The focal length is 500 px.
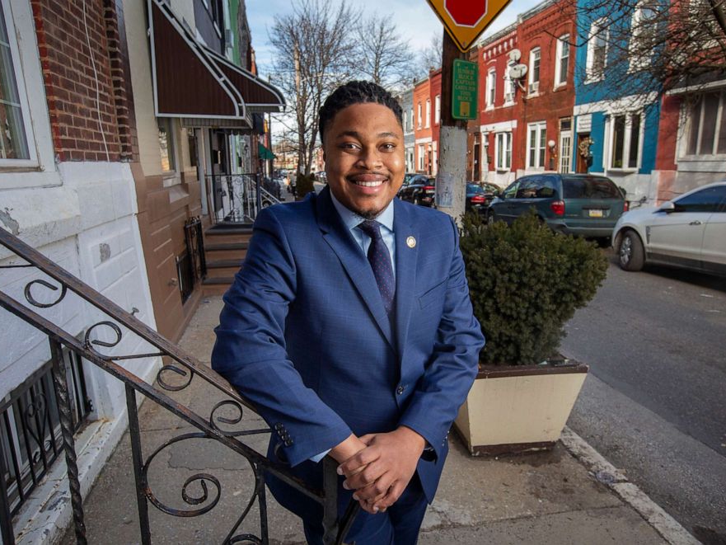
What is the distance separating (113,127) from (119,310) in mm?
3321

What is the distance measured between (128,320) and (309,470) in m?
0.73

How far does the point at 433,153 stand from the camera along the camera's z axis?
38.2 metres

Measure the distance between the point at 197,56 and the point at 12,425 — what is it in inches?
182

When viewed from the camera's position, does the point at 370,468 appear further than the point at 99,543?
No

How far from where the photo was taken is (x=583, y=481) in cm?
292

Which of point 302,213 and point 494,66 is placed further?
point 494,66

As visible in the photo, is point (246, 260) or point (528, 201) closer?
point (246, 260)

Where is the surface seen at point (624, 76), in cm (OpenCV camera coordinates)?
(568, -426, 1081)

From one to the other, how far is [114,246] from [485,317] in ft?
9.05

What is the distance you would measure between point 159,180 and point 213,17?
24.3ft

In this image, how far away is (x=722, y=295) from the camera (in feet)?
23.9

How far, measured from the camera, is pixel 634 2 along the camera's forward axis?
8.10m

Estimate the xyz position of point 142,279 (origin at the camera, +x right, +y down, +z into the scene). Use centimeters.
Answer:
(-192, 6, 446)

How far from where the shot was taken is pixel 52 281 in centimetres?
302

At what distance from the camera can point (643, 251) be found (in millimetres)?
8697

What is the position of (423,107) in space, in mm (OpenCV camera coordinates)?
(4890, -13359, 40731)

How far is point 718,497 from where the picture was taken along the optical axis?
2.89 metres

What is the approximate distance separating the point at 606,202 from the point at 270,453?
10.7m

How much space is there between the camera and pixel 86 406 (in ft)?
11.3

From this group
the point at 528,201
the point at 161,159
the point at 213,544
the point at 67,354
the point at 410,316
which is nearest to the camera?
the point at 410,316

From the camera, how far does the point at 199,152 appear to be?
9.91m

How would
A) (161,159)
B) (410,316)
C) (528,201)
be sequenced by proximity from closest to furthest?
(410,316) → (161,159) → (528,201)
